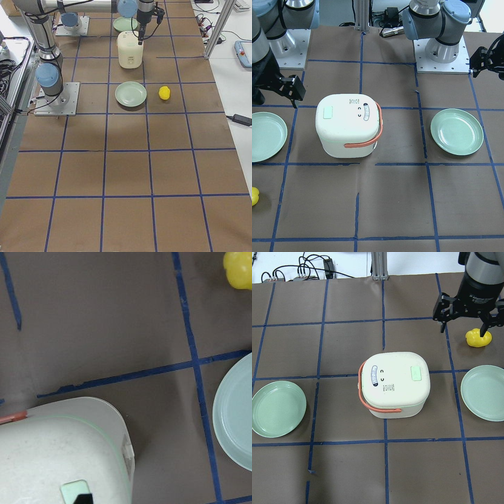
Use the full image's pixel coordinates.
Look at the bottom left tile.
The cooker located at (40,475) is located 159 mm from the end effector's fingertips.
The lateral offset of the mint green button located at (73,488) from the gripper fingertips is 89 mm left.
